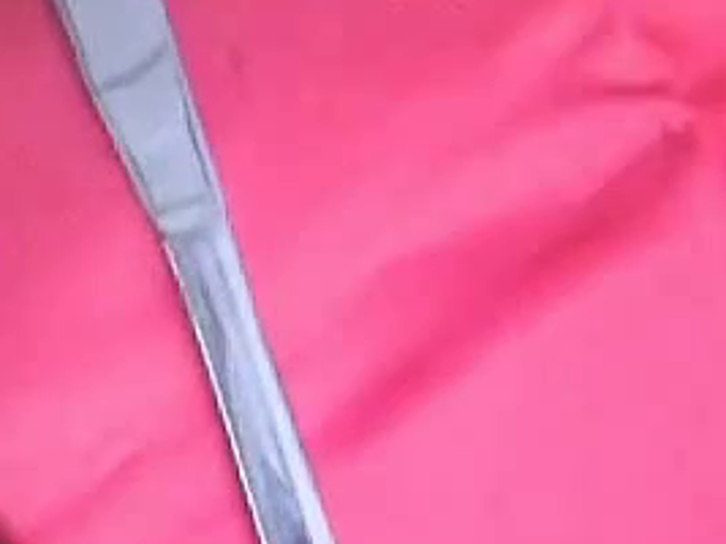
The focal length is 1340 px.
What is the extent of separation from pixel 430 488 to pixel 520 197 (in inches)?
1.70

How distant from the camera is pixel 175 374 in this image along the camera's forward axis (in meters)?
0.19

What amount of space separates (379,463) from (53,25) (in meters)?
0.08

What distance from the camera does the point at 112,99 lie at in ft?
0.63

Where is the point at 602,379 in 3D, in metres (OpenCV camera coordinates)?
(0.033, 0.015, 0.189)

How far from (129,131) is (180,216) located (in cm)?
1.4

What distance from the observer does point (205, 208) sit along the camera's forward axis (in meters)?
0.19

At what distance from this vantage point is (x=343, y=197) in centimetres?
19.2

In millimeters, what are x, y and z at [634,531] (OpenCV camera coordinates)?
(37, 36, 186)

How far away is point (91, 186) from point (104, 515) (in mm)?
47

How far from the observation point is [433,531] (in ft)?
0.61

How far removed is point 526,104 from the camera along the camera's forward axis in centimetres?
19.5

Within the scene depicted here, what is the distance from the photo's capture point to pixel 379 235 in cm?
19.1

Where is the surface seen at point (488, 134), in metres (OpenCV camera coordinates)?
(0.018, -0.019, 0.194)

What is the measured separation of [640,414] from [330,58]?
67 millimetres

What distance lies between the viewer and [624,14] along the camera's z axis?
0.647ft

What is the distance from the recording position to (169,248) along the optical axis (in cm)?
19.0
